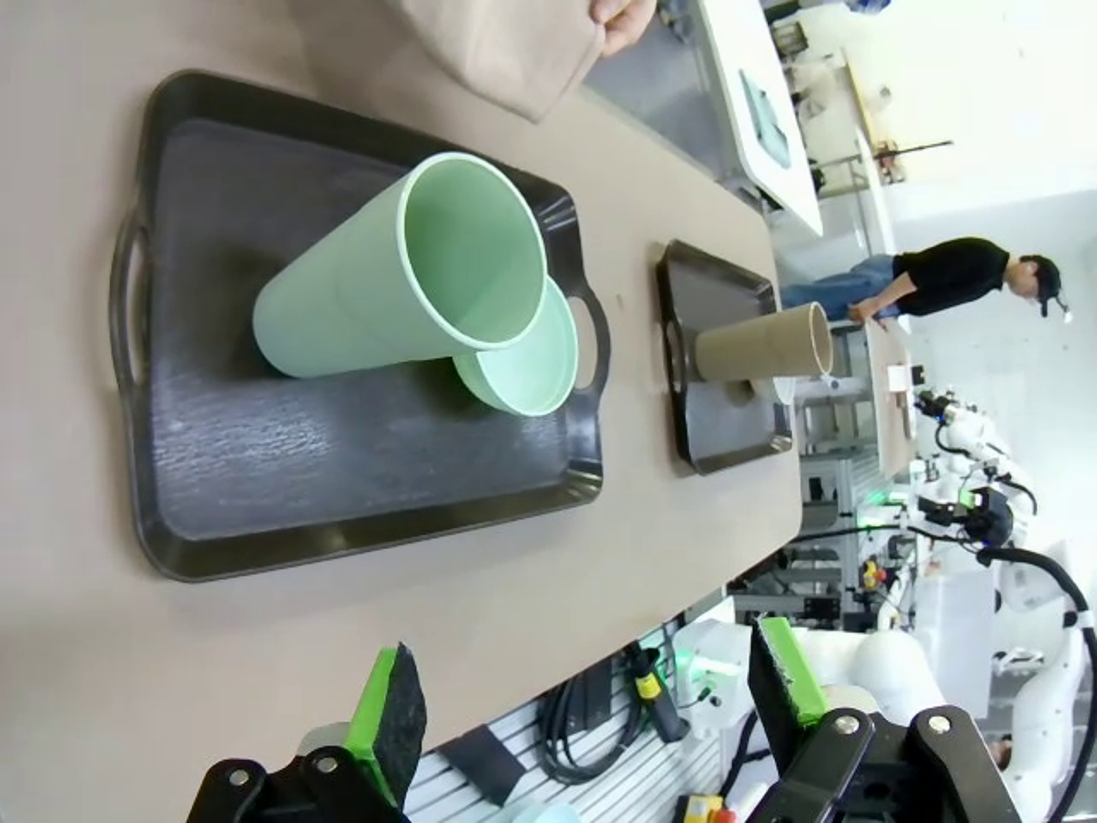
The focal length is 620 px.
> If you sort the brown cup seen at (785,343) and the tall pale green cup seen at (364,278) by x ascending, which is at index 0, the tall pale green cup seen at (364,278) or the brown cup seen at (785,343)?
the tall pale green cup
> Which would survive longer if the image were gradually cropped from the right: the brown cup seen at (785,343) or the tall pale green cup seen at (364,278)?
the tall pale green cup
